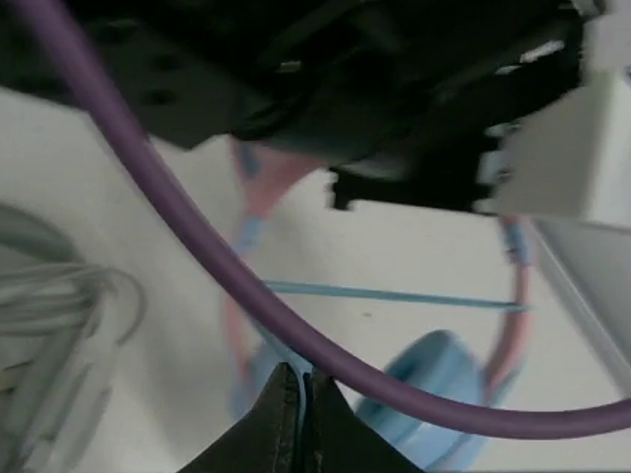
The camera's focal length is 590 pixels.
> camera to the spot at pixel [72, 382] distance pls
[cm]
34.0 cm
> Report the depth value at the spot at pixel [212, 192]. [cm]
52.4 cm
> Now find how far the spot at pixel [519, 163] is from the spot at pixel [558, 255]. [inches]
19.4 in
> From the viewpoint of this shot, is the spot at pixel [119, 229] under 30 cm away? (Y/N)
N
